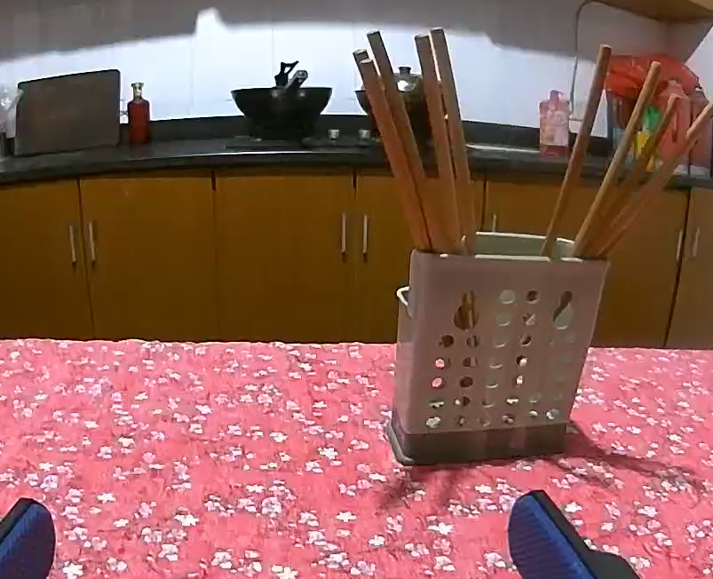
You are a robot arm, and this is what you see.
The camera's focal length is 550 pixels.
Which is nearer in depth, the red floral tablecloth @ (x=249, y=566) or the dark counter @ (x=125, y=157)? Return JSON.

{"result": "red floral tablecloth"}

Which is nearer in depth, the spot at (x=393, y=90) or the perforated beige utensil holder @ (x=498, y=361)? Return JSON.

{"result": "spot at (x=393, y=90)"}

Which is nearer in depth, the spot at (x=82, y=141) or the spot at (x=253, y=528)? Return JSON.

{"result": "spot at (x=253, y=528)"}

Which is nearer in depth, the spot at (x=261, y=248) or the spot at (x=712, y=265)? Return JSON.

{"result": "spot at (x=261, y=248)"}

